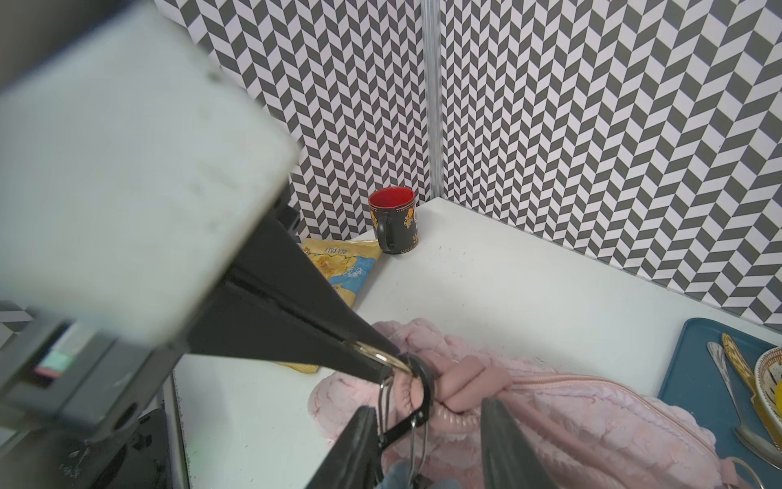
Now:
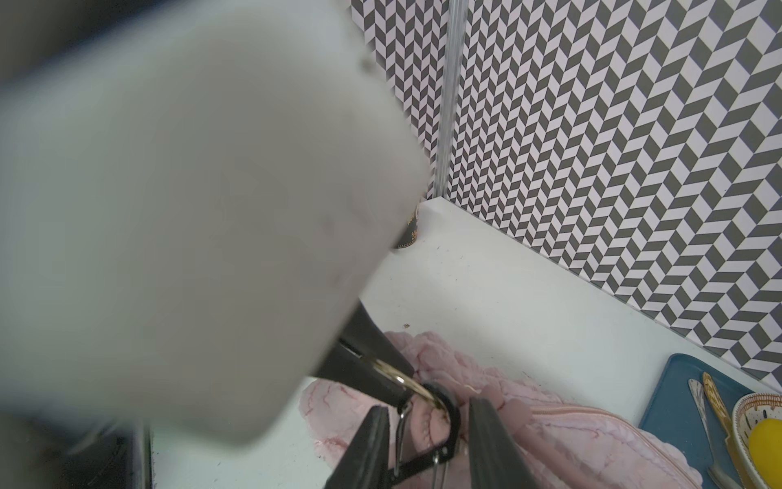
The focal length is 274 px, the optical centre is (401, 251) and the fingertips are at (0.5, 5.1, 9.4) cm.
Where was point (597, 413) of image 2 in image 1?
[592, 380]
